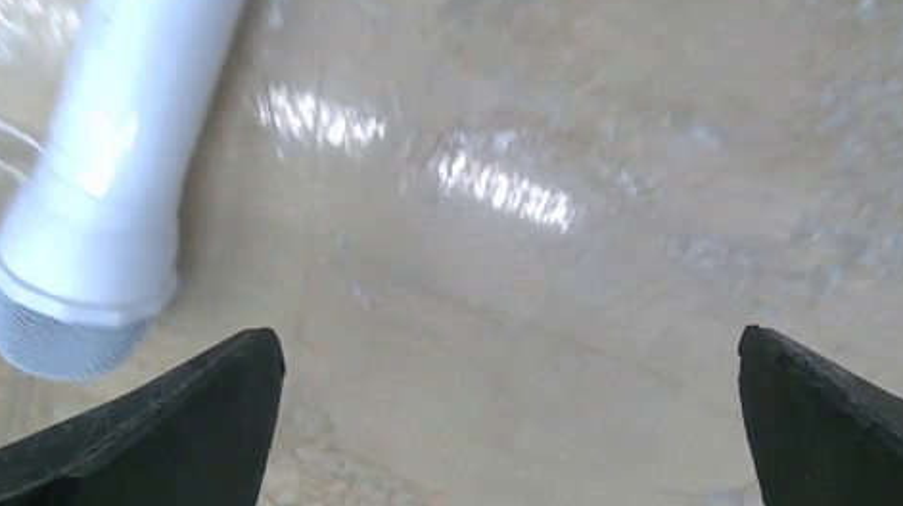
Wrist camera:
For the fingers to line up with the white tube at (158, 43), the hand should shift 0.083 meters to the left.
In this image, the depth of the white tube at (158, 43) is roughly 0.197 meters.
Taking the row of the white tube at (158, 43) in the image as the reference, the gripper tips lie below it.
